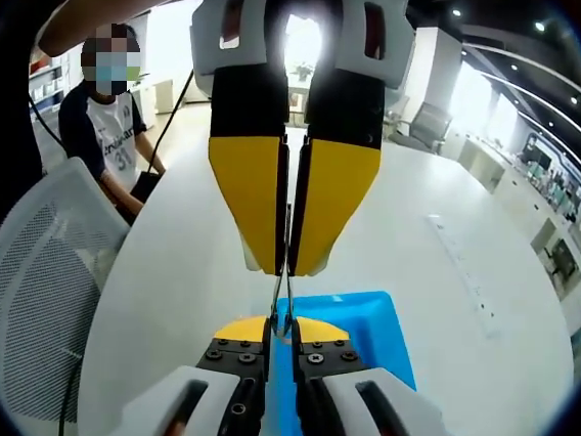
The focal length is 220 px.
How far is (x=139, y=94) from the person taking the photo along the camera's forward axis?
2120mm

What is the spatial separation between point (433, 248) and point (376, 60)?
1.278 ft

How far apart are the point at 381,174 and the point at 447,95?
147.76 inches

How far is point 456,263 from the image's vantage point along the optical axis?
12.34 inches

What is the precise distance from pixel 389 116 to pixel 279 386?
338.2cm

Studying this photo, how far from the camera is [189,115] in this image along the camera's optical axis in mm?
3144

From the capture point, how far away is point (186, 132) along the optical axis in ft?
8.155

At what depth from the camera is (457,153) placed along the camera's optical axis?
2174 mm

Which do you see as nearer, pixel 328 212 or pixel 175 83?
pixel 328 212

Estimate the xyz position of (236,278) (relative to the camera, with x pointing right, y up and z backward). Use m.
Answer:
(-0.066, -0.075, -0.254)

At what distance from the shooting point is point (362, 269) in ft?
0.947

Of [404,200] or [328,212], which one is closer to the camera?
[328,212]

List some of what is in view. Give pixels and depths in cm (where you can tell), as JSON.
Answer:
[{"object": "ruler-like strip", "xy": [465, 267], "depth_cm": 30.7}, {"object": "seated person", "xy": [108, 114]}, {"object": "mesh chair", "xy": [37, 278]}]

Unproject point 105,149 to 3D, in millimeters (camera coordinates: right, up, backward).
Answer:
(-612, 231, -500)

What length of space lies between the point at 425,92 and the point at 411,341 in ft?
12.873

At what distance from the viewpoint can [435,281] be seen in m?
0.279

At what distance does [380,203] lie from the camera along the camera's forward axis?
423 mm

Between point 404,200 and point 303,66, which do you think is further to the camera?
point 303,66
